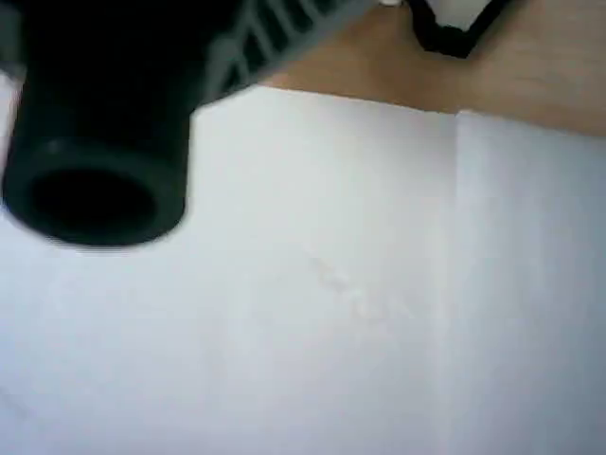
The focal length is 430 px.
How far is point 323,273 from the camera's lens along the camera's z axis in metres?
0.23

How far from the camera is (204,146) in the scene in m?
0.20

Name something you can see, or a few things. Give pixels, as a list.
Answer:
- black sleeve [96,181]

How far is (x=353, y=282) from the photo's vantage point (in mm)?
226
